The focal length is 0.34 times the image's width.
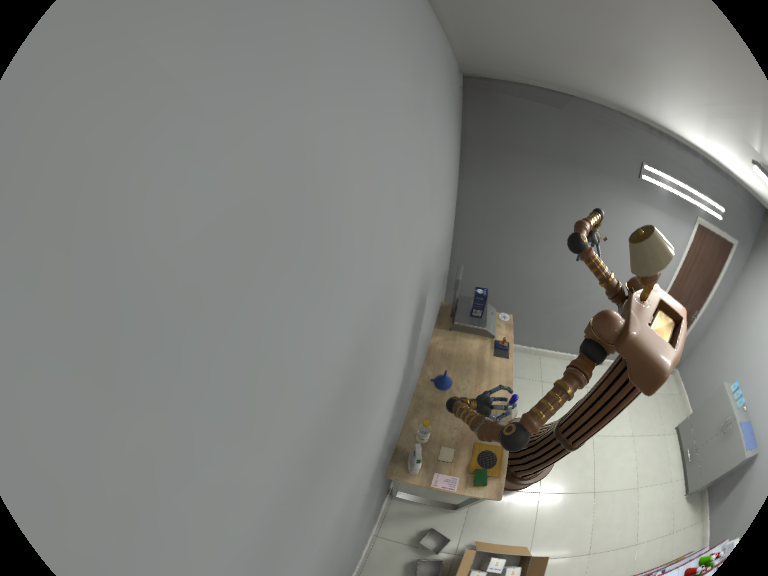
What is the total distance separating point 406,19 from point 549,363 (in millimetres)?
3174

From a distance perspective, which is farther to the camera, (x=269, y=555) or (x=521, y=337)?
(x=521, y=337)

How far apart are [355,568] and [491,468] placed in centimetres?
124.0

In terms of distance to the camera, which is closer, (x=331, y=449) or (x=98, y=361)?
(x=98, y=361)

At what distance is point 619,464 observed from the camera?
1.378 m

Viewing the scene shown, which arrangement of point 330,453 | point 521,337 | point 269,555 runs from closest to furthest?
point 269,555 < point 330,453 < point 521,337

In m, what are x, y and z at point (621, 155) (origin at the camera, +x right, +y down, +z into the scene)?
(1.815, -1.012, 1.239)

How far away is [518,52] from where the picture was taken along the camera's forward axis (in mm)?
675

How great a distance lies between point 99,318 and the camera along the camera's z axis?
65 millimetres

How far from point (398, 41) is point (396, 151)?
201 mm

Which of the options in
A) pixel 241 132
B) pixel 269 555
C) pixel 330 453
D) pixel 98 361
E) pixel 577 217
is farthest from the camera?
pixel 577 217

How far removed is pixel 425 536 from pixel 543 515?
3.195 ft

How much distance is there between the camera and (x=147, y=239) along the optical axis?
0.282 ft

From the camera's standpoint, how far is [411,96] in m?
0.413

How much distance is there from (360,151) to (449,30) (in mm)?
837

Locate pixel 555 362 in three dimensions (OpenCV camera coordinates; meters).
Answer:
(1.974, 0.857, 2.502)

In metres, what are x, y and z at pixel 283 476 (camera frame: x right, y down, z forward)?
(-0.113, 0.212, 0.228)

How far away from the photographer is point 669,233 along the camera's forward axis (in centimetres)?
131.3

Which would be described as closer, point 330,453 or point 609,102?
point 330,453

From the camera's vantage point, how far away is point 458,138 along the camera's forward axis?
150.3 cm

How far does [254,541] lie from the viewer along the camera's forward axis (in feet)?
0.552

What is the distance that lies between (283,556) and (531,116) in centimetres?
235.1

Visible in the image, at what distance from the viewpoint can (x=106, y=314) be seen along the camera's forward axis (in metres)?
0.069
